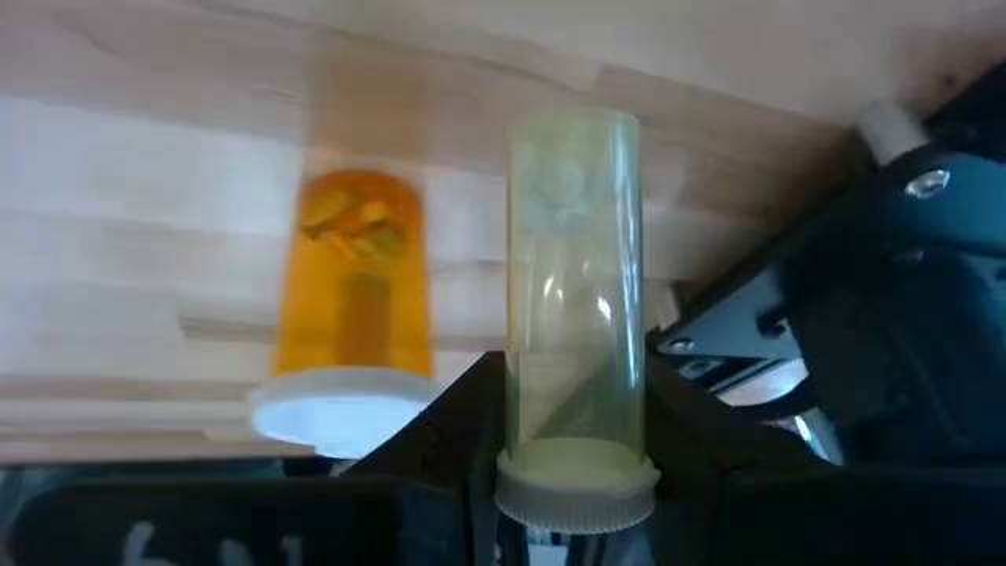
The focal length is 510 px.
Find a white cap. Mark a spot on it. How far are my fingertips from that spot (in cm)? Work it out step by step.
Where the fingertips would meet: pixel (561, 371), depth ≈ 10.9 cm
White cap: pixel (574, 481), depth ≈ 7.7 cm
Ahead = object depth − fingertip depth = 7.7 − 10.9 = -3.2 cm
Right of the fingertips ≈ -0.1 cm
Down from the fingertips ≈ 1.1 cm
Straight-line distance = √(ahead² + right² + down²) = √((-3.2)² + (-0.1)² + 1.1²) = 3.4 cm
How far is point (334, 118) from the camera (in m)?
0.13
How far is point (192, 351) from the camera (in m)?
0.24
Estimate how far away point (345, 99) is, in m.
0.13
